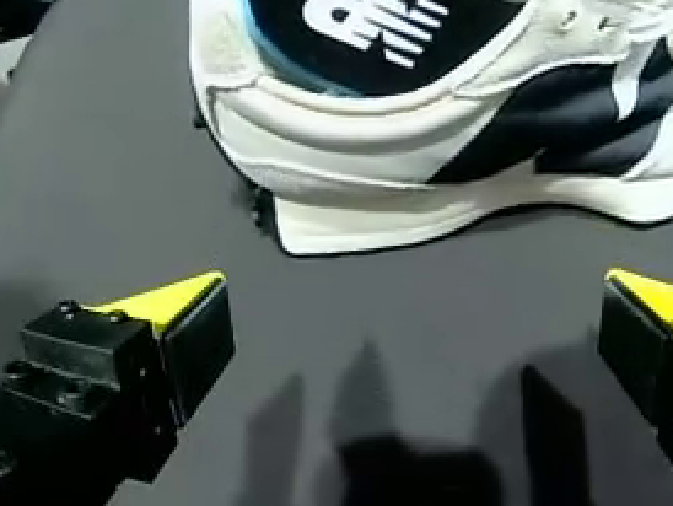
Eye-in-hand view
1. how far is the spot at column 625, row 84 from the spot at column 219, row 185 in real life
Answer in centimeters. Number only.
19.1
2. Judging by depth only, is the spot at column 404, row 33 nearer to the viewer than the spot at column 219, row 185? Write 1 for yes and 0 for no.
1
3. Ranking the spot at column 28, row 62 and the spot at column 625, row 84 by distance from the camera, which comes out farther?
spot at column 28, row 62
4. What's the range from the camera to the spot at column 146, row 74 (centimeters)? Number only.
30.4
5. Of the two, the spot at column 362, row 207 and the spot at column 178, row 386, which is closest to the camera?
spot at column 178, row 386
